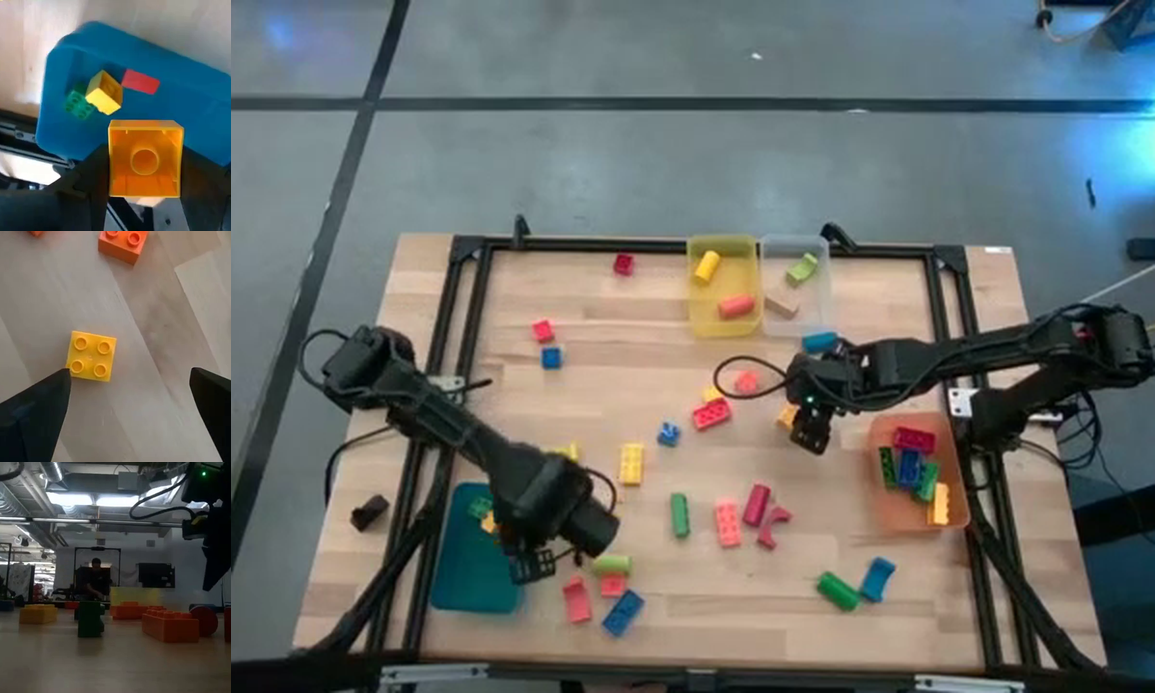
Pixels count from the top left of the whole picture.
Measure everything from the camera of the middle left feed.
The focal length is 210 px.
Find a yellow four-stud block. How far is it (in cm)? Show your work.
Pixel: (92, 356)
Endpoints: (87, 379), (94, 333)
Size in pixels = √((94 - 87)² + (379 - 333)²) = 47 px
Real size ≈ 3.2 cm
Depth = focal length × real size / size in pixels = 210 × 3.2 / 47 = 14.3 cm
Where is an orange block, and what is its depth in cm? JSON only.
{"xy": [124, 244], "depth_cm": 14.9}
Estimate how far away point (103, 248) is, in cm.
15.8
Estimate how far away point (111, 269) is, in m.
0.166
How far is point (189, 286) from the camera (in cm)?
17.2
